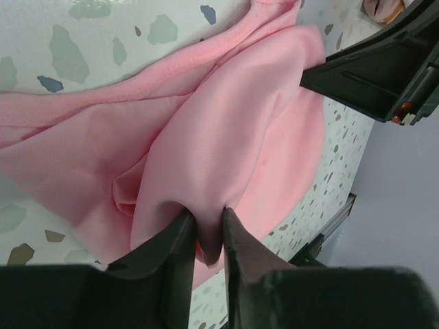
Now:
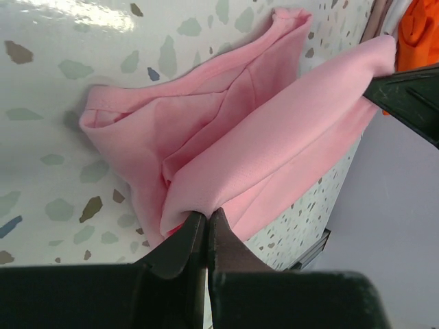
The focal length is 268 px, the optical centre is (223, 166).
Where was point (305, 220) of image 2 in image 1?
[323, 192]
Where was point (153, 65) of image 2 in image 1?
[45, 72]
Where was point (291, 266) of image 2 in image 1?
[312, 240]
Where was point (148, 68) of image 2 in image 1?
[39, 78]
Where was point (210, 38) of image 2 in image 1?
[131, 13]
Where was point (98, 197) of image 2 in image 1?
[24, 245]
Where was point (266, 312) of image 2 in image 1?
on the gripper
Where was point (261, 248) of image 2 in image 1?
[271, 233]
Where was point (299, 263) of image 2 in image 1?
[321, 235]
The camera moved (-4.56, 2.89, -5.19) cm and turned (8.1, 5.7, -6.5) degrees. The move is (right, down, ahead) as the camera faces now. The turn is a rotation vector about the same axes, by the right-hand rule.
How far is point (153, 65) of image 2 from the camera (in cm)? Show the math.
Match in image 1: (45, 72)
Lens distortion: small
Corrected for the turn = (45, 72) rotated by (-8.1, -5.7, 6.5) degrees = (24, 86)
Shift in x = 24 - 153 = -129 px
Pixels from centre = 24 - 223 = -199 px
Depth = (focal length * move right - pixels from centre * move ahead) / shift = (268 * (-4.56) - (-199) * (-5.19)) / (-129) = (-1222.08 - 1032.81) / (-129) = -2254.89 / (-129) = 17.5 cm
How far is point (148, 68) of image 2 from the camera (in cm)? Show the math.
Match in image 1: (39, 78)
Lens distortion: small
Corrected for the turn = (39, 78) rotated by (-8.1, -5.7, 6.5) degrees = (16, 91)
Shift in x = 16 - 148 = -132 px
Pixels from centre = 16 - 223 = -207 px
Depth = (focal length * move right - pixels from centre * move ahead) / shift = (268 * (-4.56) - (-207) * (-5.19)) / (-132) = (-1222.08 - 1074.33) / (-132) = -2296.41 / (-132) = 17.4 cm
